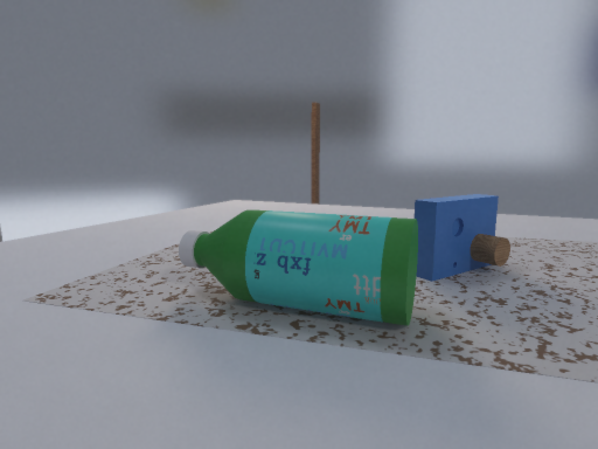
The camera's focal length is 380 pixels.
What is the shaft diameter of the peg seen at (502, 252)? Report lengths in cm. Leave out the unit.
2.7
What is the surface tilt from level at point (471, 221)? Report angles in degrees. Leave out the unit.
90
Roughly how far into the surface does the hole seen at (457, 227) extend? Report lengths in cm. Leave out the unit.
0.4
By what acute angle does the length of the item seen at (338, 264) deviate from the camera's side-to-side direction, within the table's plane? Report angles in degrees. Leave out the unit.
22
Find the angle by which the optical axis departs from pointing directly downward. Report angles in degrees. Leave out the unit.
80
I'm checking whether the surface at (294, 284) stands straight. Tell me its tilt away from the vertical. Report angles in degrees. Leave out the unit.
12
